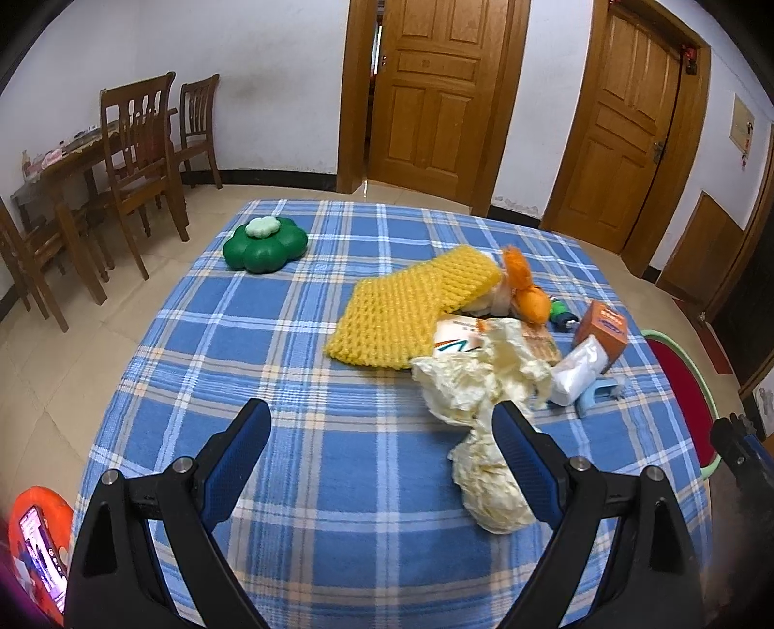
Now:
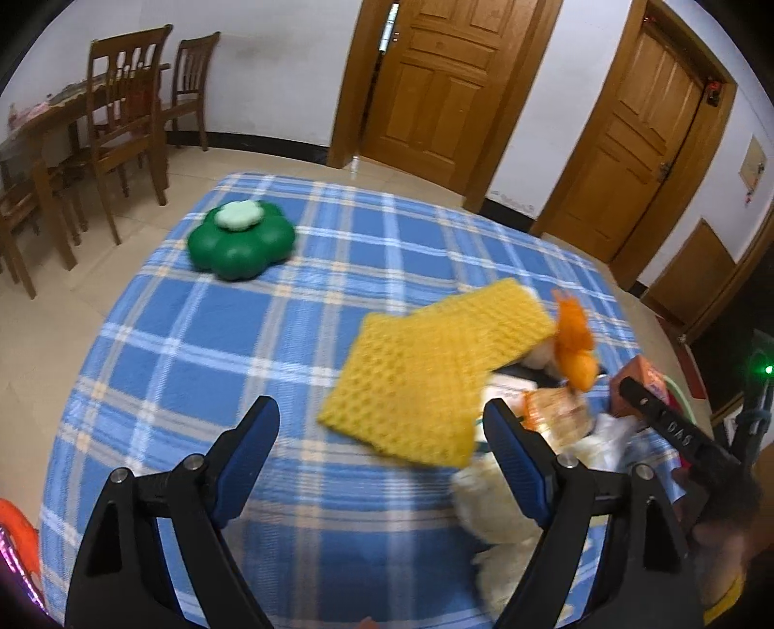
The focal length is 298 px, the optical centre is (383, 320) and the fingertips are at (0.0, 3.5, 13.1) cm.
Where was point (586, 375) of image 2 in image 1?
[535, 306]
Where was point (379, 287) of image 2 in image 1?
[372, 269]
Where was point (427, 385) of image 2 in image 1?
[400, 319]
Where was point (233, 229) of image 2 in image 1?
[258, 236]
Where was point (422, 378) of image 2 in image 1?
[396, 315]
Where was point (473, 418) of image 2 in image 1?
[432, 336]
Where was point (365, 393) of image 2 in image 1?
[356, 330]
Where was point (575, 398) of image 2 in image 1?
[536, 330]
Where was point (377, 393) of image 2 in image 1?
[365, 329]
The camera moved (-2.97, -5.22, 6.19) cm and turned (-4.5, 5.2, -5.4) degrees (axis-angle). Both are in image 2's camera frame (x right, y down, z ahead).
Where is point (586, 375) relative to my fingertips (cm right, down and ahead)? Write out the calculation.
Match in image 1: (535, 306)
Lens distortion: too large to triangulate
Depth ≈ 15.8 cm
Right of the camera ≈ 13.1 cm
Down from the camera ≈ 3.6 cm
From the fingertips = (right, down, depth) - fingertips = (13.1, 3.6, 15.8) - (0.0, 3.5, 13.1) = (13.1, 0.1, 2.7) cm
Between the fingers? no
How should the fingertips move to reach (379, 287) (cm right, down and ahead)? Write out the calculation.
Match in image 1: (372, 269)
Lens distortion: small
Corrected for the turn = (372, 269) rotated by (4.5, -5.2, 5.4) degrees = (350, 242)
Parallax in y = 242 - 287 = -45 px
Pixels from centre = 242 - 320 = -78 px
Depth = (focal length * move down - pixels from centre * move ahead) / parallax = (298 * (-5.22) - (-78) * 6.19) / (-45) = (-1555.56 - (-482.82)) / (-45) = -1072.74 / (-45) = 23.8 cm
Right of the camera = (x - centre x) * depth / focal length = (379 - 383) * 23.8 / 298 = -0.3 cm
Down from the camera = (y - centre y) * depth / focal length = (287 - 320) * 23.8 / 298 = -2.6 cm
From the fingertips = (right, down, depth) - fingertips = (-0.3, -2.6, 23.8) - (0.0, 3.5, 13.1) = (-0.3, -6.1, 10.7) cm
Between the fingers? no
